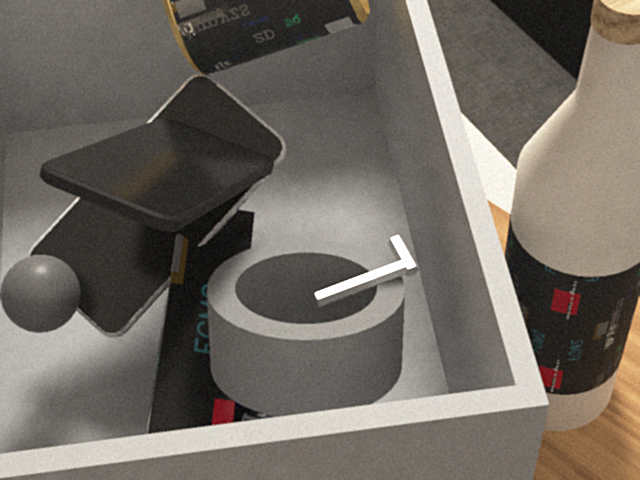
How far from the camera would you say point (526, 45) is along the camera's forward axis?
90.93 inches

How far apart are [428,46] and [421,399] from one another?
239mm

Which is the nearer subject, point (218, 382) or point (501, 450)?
point (501, 450)

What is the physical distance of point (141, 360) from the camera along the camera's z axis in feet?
2.56

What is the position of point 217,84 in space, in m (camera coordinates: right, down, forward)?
(-0.062, -0.095, 0.754)

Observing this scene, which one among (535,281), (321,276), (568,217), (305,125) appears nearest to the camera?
(568,217)

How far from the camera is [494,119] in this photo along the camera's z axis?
7.176 feet

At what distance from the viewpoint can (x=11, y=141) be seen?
0.91 m

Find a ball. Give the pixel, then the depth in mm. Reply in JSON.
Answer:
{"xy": [40, 293], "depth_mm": 690}

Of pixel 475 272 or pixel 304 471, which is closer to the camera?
pixel 304 471

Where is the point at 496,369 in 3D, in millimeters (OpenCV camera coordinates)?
(86, 63, 603)

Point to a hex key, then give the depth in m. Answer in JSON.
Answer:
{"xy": [373, 276], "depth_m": 0.659}

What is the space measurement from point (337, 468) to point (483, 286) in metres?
0.12

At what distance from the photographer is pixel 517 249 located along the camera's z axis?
64.8 cm

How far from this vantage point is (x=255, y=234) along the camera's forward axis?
84.3 cm

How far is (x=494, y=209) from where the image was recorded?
856mm

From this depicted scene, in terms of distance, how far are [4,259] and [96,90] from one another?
143 millimetres

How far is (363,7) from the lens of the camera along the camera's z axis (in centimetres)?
72.8

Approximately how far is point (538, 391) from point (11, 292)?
0.30m
